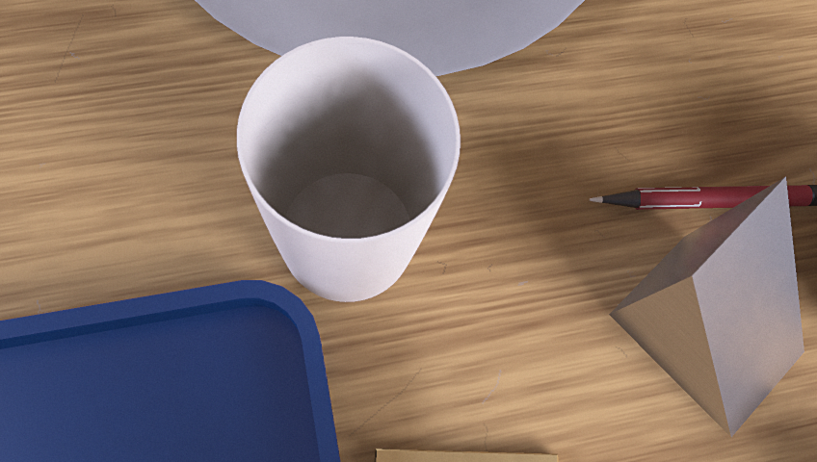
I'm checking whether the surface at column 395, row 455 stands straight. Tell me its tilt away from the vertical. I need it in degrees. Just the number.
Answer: 88
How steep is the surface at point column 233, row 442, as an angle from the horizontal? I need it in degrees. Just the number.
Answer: 0
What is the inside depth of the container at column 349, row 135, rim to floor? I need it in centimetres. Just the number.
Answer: 12
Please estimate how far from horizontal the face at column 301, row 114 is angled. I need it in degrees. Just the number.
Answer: 88
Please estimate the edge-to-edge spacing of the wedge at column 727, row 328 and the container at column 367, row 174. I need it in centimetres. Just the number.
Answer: 10
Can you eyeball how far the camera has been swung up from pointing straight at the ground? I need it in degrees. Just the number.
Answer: 17
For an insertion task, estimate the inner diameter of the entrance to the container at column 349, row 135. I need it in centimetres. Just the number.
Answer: 7
